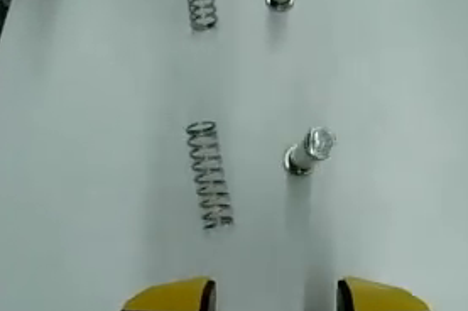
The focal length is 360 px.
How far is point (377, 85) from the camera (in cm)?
19.2
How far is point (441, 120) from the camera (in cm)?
18.9
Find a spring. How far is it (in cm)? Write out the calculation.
Position in the image: (206, 163)
Edges: (198, 121), (219, 226)
Size in the image = √((219 - 198)² + (226 - 121)²) = 107 px
Real size ≈ 5.4 cm
Distance from the camera = focal length · real size / size in the image = 360 · 5.4 / 107 = 18.2 cm
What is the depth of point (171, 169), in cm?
17.8
